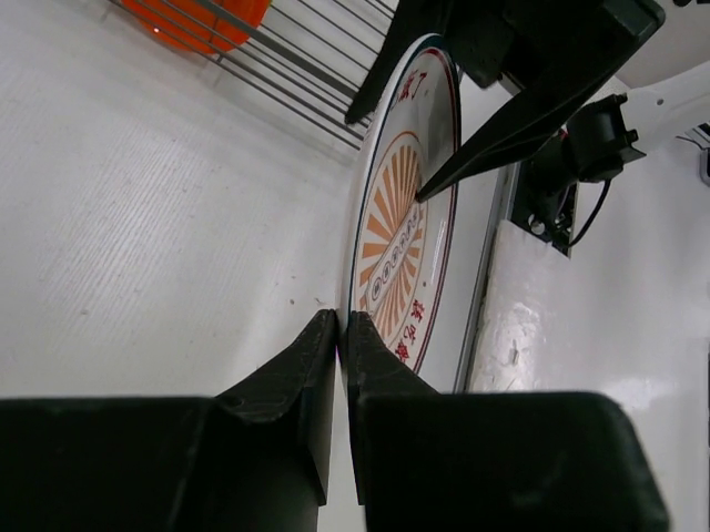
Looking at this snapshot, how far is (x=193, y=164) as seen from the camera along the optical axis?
404 millimetres

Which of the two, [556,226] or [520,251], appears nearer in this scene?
[520,251]

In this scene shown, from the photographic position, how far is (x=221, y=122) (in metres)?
0.425

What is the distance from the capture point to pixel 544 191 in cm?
60.6

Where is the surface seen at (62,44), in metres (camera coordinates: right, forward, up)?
(-0.258, 0.374, 0.198)

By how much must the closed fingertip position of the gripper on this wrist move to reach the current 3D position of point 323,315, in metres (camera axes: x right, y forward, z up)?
(-0.005, -0.013, 0.003)

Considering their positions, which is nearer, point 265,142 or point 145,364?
point 145,364

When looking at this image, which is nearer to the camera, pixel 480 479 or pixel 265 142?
pixel 480 479

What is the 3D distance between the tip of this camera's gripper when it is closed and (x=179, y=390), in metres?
0.266

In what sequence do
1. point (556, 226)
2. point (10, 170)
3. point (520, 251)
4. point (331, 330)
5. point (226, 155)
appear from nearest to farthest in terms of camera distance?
1. point (331, 330)
2. point (10, 170)
3. point (226, 155)
4. point (520, 251)
5. point (556, 226)

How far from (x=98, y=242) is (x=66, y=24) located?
20.0 centimetres

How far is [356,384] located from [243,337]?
1.063 feet

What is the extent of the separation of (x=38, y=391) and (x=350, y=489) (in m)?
0.272

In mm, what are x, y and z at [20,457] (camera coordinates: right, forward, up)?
(-25, 31, -13)

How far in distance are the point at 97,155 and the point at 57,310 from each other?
0.135 m

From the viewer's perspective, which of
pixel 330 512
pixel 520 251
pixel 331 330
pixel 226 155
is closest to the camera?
pixel 331 330

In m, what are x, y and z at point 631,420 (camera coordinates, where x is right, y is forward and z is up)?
(0.385, 0.605, -0.209)

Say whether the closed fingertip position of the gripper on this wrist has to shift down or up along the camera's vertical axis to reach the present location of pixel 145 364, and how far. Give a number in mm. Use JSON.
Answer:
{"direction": "down", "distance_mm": 59}

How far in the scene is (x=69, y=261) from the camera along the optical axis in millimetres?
343

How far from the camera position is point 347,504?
404 mm

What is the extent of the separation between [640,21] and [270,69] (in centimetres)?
38.2

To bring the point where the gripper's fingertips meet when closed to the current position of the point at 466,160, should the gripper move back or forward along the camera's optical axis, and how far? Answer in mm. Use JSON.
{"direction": "forward", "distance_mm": 66}

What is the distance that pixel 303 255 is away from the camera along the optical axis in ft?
1.420

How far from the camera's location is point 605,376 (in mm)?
597

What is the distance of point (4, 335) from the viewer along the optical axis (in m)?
0.315

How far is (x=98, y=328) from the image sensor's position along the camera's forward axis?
1.123ft

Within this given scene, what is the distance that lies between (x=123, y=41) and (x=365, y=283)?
37.7 cm
